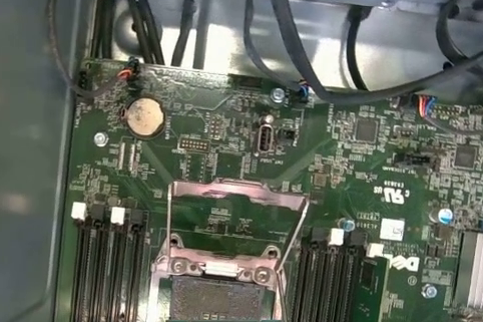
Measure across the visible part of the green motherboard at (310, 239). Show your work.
Physical size ≈ 22.9 cm
Endpoints: (62, 239), (461, 240)
Size in the image = √((461 - 62)² + (240 - 239)²) = 399 px
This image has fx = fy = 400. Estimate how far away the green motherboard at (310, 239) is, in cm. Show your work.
Depth = focal length · physical size / size in the image = 400 · 22.9 / 399 = 23.0 cm
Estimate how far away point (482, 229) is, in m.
0.224
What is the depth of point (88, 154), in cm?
22.3
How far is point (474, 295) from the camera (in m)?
0.216
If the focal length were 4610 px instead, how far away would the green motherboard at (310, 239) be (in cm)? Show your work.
Depth = focal length · physical size / size in the image = 4610 · 22.9 / 399 = 264.6 cm
